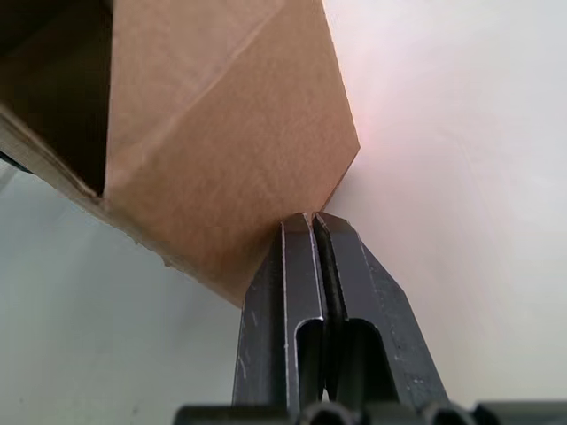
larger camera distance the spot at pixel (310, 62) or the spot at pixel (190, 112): the spot at pixel (310, 62)
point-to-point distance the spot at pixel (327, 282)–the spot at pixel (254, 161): 1.2 in
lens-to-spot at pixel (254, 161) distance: 3.1 in
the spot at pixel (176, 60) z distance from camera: 2.4 in
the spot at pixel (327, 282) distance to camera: 2.6 in
